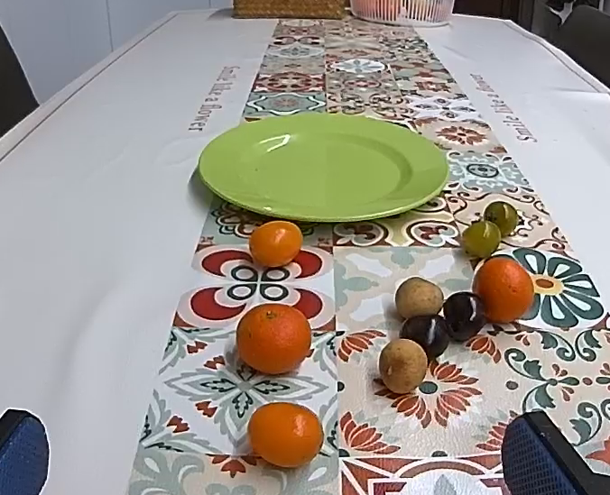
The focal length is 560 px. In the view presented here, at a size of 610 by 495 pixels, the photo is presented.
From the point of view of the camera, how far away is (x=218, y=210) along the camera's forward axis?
45.0 centimetres

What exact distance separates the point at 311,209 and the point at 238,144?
13.9 centimetres

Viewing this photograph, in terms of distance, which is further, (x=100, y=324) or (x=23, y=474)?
(x=100, y=324)

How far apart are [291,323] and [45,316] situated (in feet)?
0.56

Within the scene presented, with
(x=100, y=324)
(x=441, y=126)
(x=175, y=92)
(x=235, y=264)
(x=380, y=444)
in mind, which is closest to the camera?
(x=380, y=444)

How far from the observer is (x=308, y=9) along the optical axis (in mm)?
1175

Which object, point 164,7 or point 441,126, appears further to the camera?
point 164,7

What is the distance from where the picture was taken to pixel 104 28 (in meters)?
1.97

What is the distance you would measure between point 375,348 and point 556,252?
7.43 inches

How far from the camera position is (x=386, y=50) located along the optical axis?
0.93m

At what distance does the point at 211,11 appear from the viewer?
1307mm

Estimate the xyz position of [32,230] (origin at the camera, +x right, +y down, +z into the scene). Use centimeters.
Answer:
(-22.8, -1.5, 42.8)

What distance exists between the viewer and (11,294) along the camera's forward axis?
354 mm

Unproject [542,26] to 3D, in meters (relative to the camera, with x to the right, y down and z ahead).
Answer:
(1.100, -1.012, 2.242)

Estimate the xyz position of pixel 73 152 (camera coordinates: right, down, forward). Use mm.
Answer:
(-249, -104, 558)

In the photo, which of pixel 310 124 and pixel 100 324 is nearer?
pixel 100 324

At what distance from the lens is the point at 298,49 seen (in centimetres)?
92.3

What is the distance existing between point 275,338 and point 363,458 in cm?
7.7

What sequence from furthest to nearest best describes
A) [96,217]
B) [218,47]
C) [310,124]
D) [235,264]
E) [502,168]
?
[218,47] > [310,124] > [502,168] > [96,217] > [235,264]

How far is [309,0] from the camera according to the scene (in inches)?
45.87

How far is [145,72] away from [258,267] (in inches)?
22.14

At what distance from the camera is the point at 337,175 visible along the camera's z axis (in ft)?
1.63

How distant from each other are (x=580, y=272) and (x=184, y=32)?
0.97 meters
